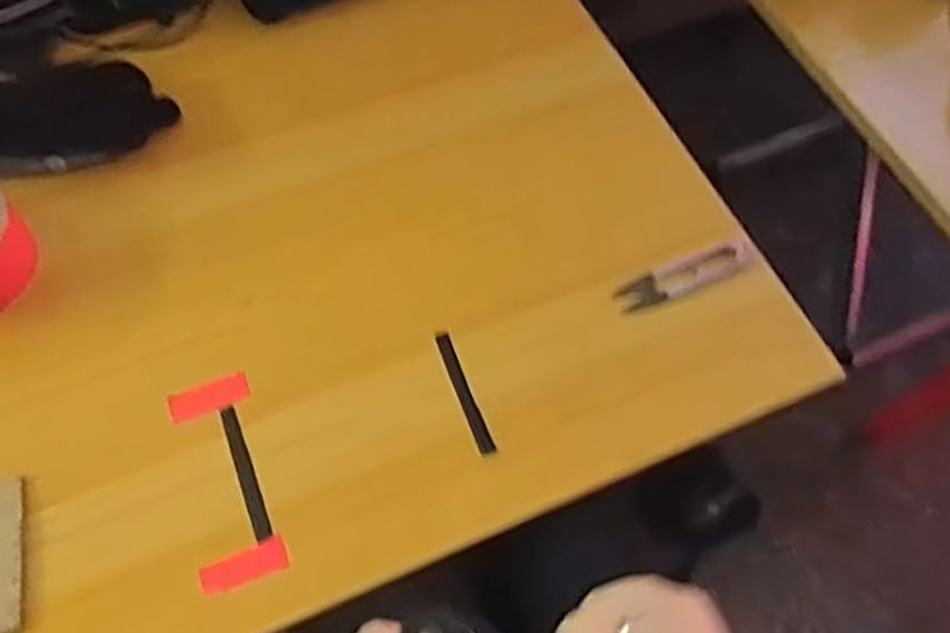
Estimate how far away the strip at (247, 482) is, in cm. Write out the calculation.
Edges: (225, 407), (266, 541)
True size ≈ 8.2 cm
Size in the image = √((266 − 225)² + (541 − 407)²) = 140 px
Focal length ≈ 830 px
Distance from the camera = focal length × true size / size in the image = 830 × 8.2 / 140 = 48.6 cm
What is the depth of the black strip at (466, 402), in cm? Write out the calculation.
Edges: (438, 333), (491, 456)
True size ≈ 8.3 cm
Size in the image = √((491 − 438)² + (456 − 333)²) = 134 px
Distance from the camera = focal length × true size / size in the image = 830 × 8.3 / 134 = 51.4 cm
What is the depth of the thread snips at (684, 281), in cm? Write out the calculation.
Edges: (617, 303), (754, 250)
True size ≈ 9.9 cm
Size in the image = √((754 − 617)² + (303 − 250)²) = 147 px
Distance from the camera = focal length × true size / size in the image = 830 × 9.9 / 147 = 55.9 cm
